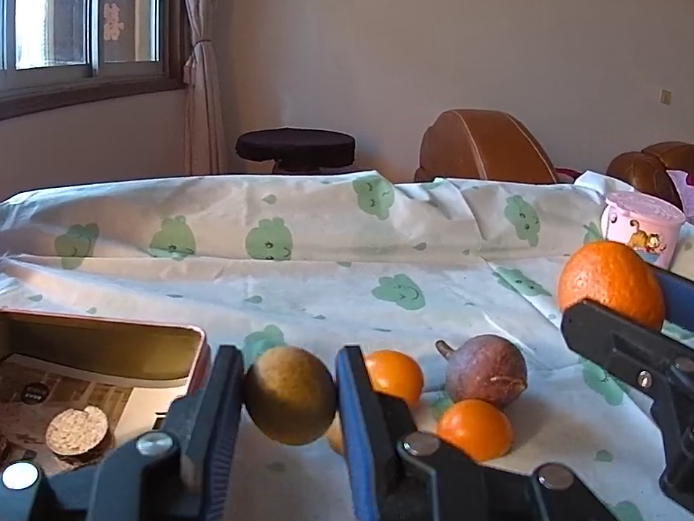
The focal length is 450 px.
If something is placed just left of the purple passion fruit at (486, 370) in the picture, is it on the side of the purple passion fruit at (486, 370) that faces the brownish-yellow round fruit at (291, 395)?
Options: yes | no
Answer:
yes
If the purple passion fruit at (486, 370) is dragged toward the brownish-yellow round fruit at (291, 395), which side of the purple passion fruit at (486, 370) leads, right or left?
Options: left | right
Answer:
left
